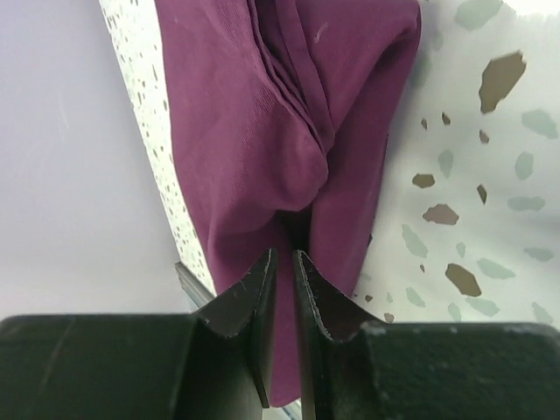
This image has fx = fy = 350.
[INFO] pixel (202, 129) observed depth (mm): 223
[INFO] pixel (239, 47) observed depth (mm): 131
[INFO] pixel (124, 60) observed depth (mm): 600
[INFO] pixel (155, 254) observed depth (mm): 835
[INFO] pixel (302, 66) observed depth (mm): 133
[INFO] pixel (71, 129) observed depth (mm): 666
